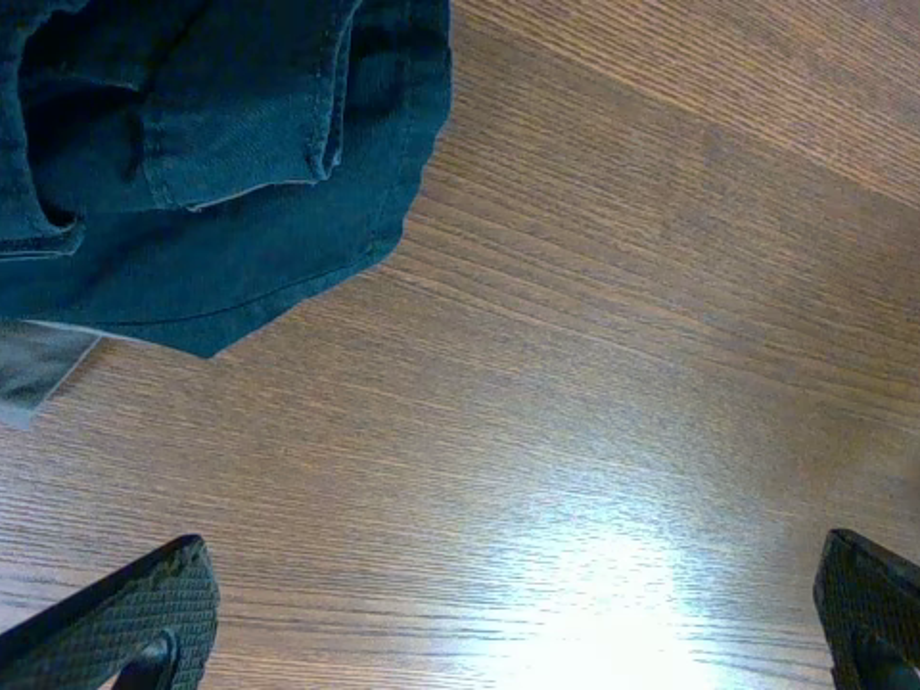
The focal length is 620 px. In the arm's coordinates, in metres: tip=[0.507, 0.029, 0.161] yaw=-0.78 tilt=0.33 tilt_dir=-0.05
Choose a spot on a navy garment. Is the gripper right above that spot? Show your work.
Navy garment: pixel (167, 150)
Where the gripper would land: (416, 335)
Error right in the image ≈ -0.058 m
Error up in the image ≈ 0.063 m
Image right, in the arm's axes = (cos(yaw), sin(yaw)) = (cos(-0.78), sin(-0.78)) = (0.711, -0.703)
Image up, in the arm's axes = (-sin(yaw), cos(yaw)) = (0.703, 0.711)
Move = error right × image right + error up × image up = -0.058 × (0.711, -0.703) + 0.063 × (0.703, 0.711) = (0.003, 0.086) m
Goal = tip + move = (0.507, 0.029) + (0.003, 0.086) = (0.510, 0.115) m
Length of the move = √(0.003² + 0.086²) = 0.086 m
Lined up (within 0.02 m)? 0.086 ≥ 0.02, so no
